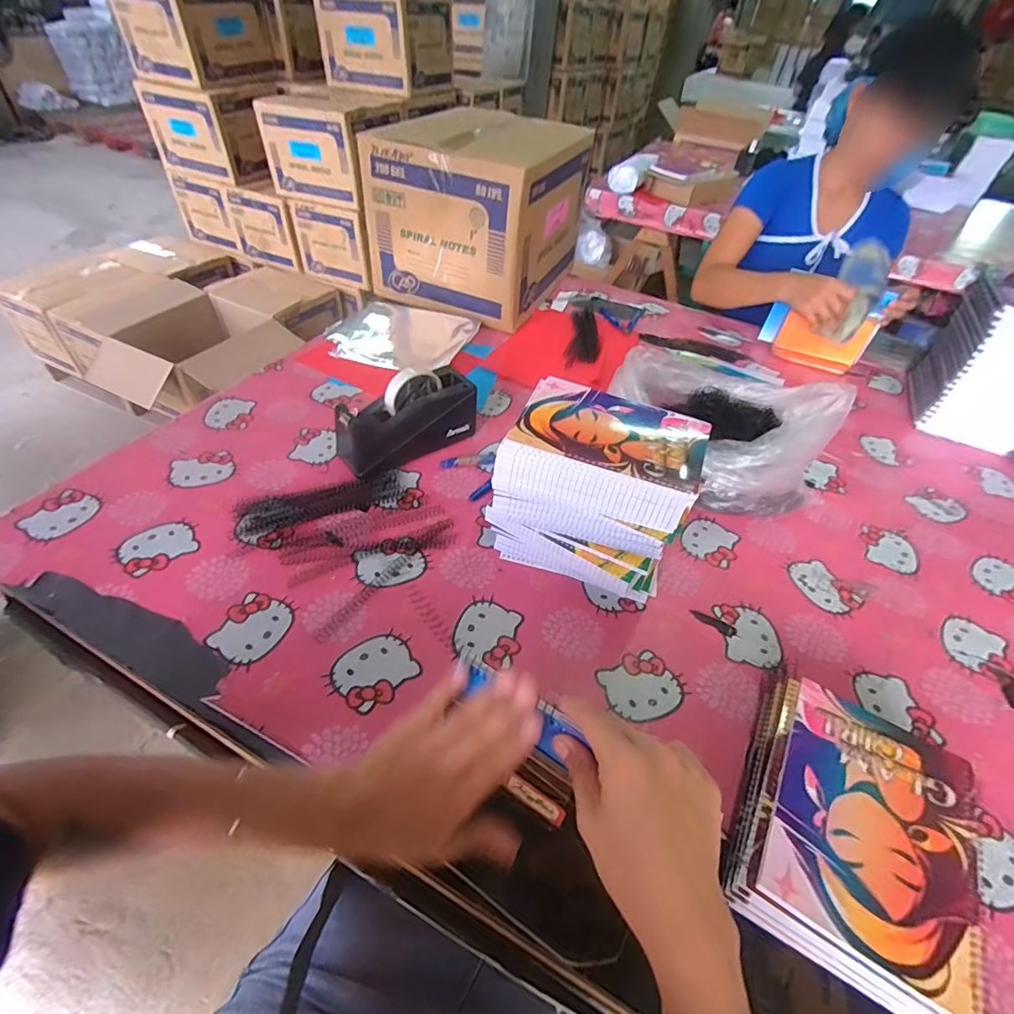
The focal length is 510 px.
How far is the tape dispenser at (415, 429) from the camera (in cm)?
72.2
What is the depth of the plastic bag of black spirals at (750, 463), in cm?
75.2
